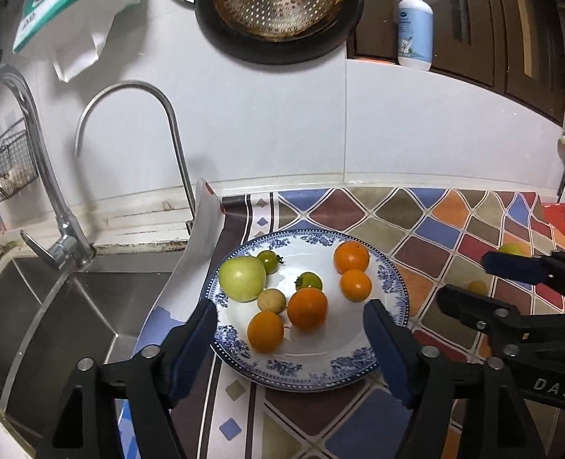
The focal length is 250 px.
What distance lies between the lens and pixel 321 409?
15.7 cm

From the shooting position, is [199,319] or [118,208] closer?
[199,319]

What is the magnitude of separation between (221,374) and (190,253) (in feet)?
0.477

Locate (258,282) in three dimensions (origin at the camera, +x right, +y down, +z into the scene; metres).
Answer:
(-0.024, 0.053, 0.243)

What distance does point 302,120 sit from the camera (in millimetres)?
342

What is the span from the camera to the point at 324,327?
0.732 ft

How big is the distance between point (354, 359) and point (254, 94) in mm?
350

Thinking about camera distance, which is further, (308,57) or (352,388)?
(308,57)

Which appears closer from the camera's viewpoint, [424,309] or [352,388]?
[352,388]

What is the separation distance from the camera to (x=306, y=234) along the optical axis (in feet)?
1.108

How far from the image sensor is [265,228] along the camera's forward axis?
374mm

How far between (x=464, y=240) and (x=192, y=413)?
42.5 centimetres

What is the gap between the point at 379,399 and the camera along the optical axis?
0.513 feet

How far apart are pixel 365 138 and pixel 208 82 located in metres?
0.256

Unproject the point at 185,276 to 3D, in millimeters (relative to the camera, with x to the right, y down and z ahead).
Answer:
(-112, 53, 265)

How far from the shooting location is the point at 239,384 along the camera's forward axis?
180mm

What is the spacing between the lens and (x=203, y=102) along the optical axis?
32.2cm
